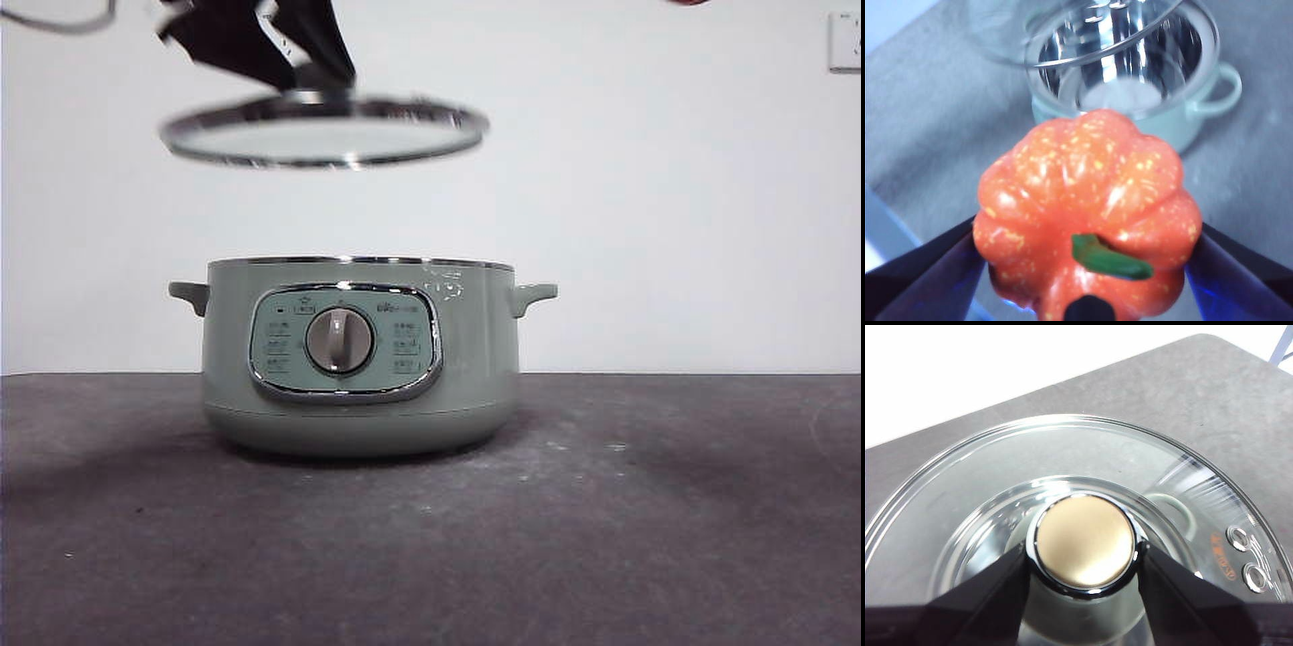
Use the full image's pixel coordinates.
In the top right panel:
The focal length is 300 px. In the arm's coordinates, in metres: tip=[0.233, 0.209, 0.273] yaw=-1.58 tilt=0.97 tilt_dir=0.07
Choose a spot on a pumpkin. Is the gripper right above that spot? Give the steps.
Pumpkin: at (1089, 217)
Where the gripper would land: (1083, 217)
Gap right in the image ~ 0.006 m
Gap up in the image ~ -0.020 m
Image right, in the arm's axes = (cos(yaw), sin(yaw)) = (cos(-1.58), sin(-1.58)) = (-0.009, -1.000)
Image up, in the arm's axes = (-sin(yaw), cos(yaw)) = (1.000, -0.009)
Move = gap right * image right + gap up * image up = 0.006 * (-0.009, -1.000) + (-0.020) * (1.000, -0.009) = (-0.020, -0.006) m
New position = tip + move = (0.233, 0.209) + (-0.020, -0.006) = (0.213, 0.203) m
Distance to move = sqrt((-0.020)**2 + (-0.006)**2) = 0.021 m
Lined up (within 0.02 m)? 0.021 >= 0.02, so no
